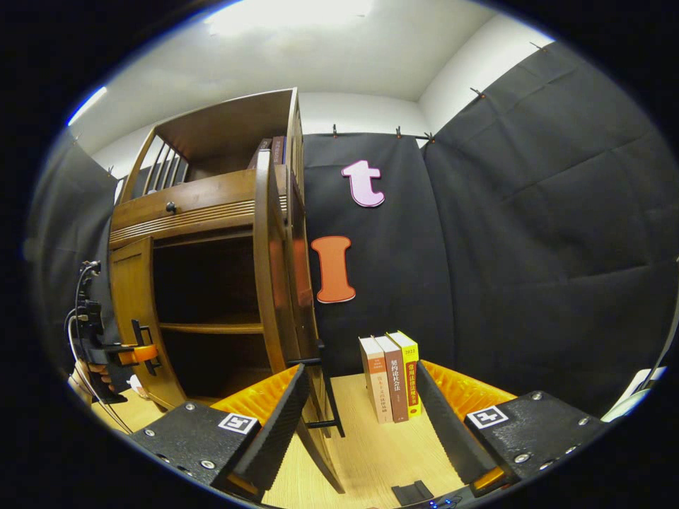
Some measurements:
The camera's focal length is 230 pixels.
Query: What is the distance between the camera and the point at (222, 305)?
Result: 783 mm, roughly.
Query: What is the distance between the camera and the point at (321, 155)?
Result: 1110 mm, roughly.
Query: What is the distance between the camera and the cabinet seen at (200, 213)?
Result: 439 mm, roughly.
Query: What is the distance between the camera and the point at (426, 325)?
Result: 966 mm, roughly.
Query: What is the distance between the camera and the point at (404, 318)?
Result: 974 mm, roughly.
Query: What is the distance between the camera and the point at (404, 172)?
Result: 1134 mm, roughly.
